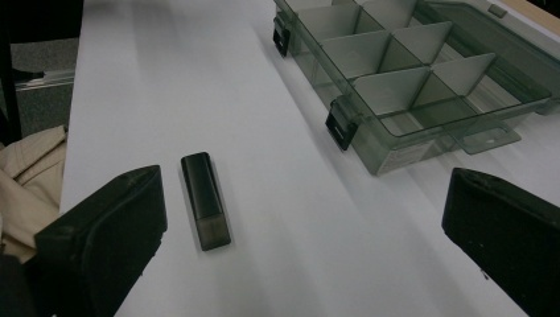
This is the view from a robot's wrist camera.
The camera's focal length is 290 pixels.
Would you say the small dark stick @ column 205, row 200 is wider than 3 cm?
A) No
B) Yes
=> A
